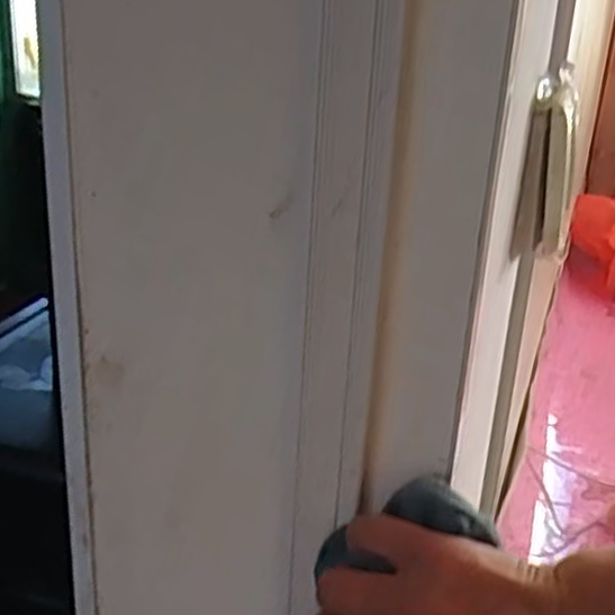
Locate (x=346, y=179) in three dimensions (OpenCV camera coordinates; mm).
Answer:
(16, -51, 336)

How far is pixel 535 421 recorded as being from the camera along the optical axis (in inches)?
43.79

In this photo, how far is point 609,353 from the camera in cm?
145.3

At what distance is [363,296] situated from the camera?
1.160 ft

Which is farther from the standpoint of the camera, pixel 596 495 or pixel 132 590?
pixel 596 495

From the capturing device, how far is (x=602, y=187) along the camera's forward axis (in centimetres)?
244.0

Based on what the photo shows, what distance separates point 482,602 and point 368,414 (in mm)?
92

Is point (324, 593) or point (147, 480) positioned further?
point (147, 480)

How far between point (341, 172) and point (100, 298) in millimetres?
141

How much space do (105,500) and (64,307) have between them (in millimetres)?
105

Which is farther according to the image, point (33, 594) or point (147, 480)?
point (33, 594)

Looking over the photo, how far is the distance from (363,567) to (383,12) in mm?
222

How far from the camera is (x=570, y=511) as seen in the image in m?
1.00

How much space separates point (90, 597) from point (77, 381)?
13.1cm

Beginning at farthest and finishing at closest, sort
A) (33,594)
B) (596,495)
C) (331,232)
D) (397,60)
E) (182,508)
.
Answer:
1. (596,495)
2. (33,594)
3. (182,508)
4. (331,232)
5. (397,60)

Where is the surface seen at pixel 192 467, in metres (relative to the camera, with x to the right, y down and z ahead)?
(-0.056, 0.078, 0.420)

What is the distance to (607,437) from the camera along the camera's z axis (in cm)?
116.5

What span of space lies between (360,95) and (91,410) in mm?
214

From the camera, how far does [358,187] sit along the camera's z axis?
336 mm

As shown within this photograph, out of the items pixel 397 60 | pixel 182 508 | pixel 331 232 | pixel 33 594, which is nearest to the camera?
pixel 397 60

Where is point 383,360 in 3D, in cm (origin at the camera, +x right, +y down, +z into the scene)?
(3.3, 2.3, 36.8)

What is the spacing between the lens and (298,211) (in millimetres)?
353

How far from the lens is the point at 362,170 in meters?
0.33
